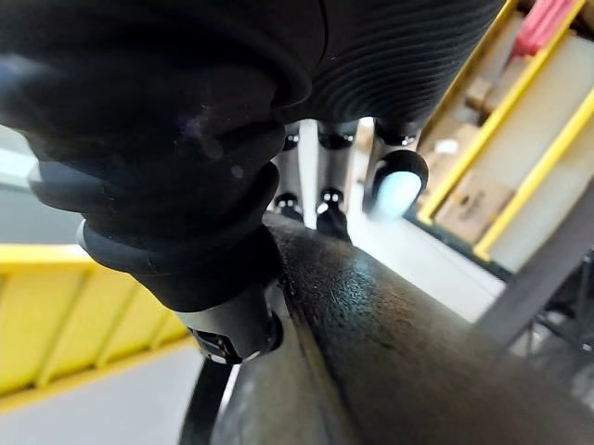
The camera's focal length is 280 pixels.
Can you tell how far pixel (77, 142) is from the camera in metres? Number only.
0.050
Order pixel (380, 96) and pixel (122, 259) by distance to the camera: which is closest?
pixel (122, 259)
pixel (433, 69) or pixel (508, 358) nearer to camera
pixel (508, 358)
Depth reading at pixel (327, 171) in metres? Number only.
0.145
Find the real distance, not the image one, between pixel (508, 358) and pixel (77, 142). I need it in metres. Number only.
0.099
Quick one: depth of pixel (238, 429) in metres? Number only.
0.093
